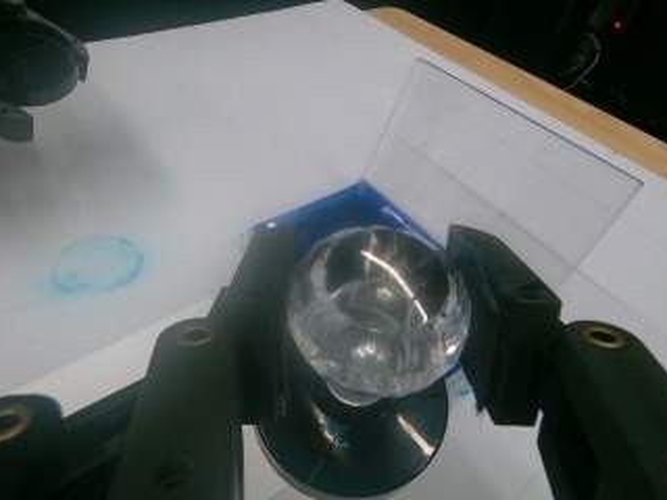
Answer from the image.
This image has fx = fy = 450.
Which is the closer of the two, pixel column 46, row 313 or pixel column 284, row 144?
pixel column 46, row 313

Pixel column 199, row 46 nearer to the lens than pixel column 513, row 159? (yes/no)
no

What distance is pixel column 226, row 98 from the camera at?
~39.2 centimeters

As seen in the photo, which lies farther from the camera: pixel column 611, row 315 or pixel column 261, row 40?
pixel column 261, row 40

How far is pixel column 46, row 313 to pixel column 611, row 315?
~30.7 centimeters

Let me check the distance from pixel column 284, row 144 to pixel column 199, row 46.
~19.3 centimeters

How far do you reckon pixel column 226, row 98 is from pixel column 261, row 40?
~12.8 centimeters

